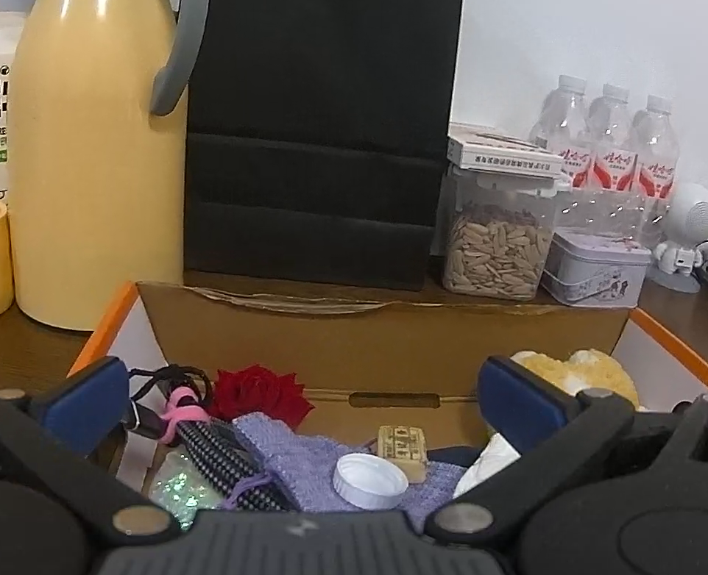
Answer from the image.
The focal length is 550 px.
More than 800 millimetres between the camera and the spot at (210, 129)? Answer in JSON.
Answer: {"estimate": false}
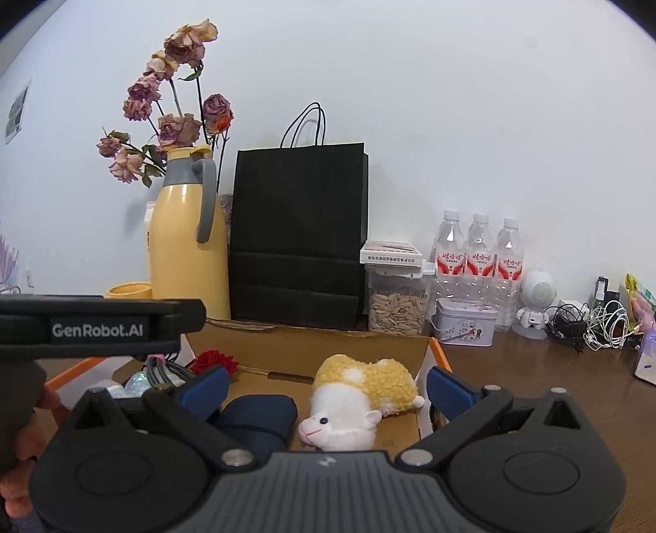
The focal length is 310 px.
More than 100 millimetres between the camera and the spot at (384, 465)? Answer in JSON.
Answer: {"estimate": false}
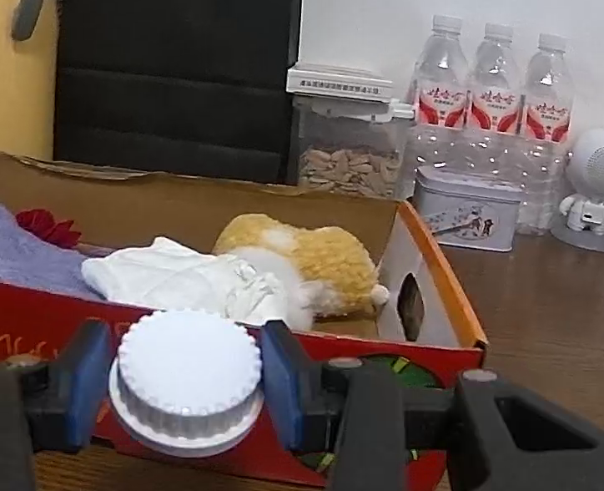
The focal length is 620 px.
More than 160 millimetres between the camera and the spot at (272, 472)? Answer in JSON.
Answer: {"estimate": true}
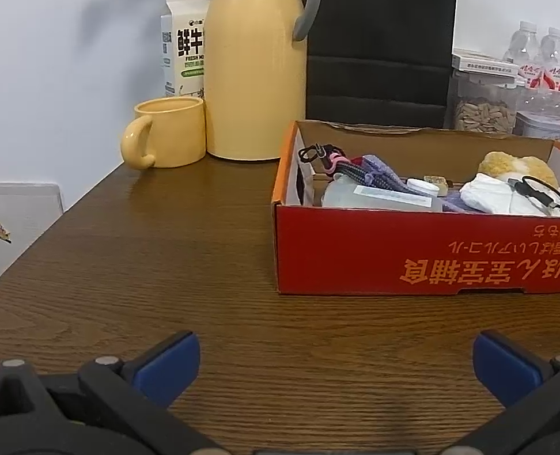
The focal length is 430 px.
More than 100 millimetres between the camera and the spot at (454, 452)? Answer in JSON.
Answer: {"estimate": false}
